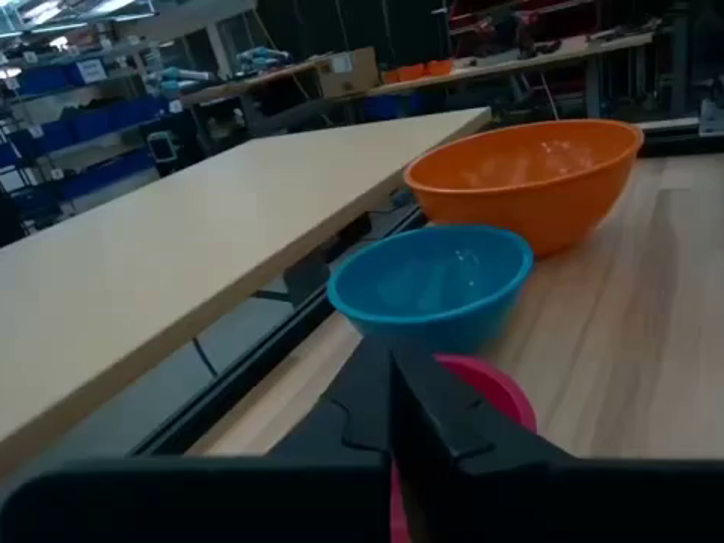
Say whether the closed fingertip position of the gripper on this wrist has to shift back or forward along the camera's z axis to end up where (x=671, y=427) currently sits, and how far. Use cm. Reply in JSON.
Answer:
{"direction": "forward", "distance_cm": 15.6}

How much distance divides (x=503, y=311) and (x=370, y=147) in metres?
0.668

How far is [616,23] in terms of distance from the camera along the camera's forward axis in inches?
109.34

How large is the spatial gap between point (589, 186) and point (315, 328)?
26.6 centimetres

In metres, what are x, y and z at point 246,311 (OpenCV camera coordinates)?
(-0.129, 0.045, 0.545)

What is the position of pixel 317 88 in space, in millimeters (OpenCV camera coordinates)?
(-303, -1246, 3326)

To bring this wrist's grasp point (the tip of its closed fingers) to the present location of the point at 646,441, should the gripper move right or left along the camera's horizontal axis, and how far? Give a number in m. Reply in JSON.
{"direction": "right", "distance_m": 0.145}

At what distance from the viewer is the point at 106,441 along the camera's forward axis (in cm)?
40.7

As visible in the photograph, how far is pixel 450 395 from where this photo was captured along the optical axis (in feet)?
0.250

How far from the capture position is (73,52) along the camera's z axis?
408.7 cm

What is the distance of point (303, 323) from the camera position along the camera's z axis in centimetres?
45.3

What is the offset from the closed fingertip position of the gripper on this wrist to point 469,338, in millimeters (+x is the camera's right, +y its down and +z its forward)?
(63, 25, 219)

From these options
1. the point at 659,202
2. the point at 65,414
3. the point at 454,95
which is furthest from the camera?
the point at 454,95

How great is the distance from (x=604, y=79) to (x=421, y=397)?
10.842ft

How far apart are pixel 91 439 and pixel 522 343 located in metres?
0.364

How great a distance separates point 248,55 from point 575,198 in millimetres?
3700

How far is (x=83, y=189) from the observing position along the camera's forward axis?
3994 mm

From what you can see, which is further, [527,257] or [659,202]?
[659,202]

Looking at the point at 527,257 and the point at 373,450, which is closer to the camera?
the point at 373,450

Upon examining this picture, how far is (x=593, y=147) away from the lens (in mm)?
498

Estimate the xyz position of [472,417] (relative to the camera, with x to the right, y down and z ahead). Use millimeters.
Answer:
(16, 21, 69)

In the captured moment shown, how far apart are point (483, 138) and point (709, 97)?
14.45 inches

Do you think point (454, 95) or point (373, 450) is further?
point (454, 95)

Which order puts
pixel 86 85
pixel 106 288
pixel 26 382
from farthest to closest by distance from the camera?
1. pixel 86 85
2. pixel 106 288
3. pixel 26 382

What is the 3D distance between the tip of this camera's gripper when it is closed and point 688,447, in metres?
0.228

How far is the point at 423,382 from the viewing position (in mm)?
83

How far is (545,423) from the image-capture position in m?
0.291
